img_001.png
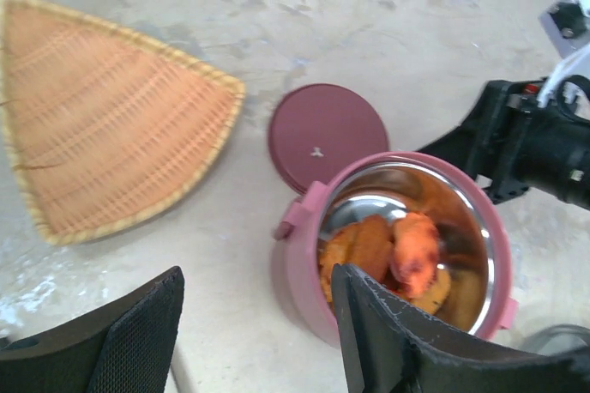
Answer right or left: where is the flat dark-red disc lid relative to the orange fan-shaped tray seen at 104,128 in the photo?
Right.
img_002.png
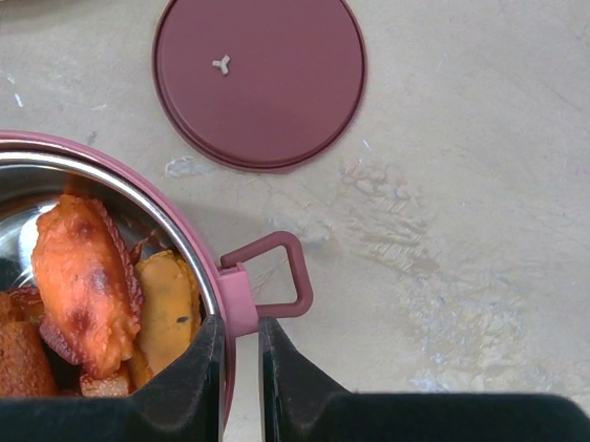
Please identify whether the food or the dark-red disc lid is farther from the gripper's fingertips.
The dark-red disc lid.
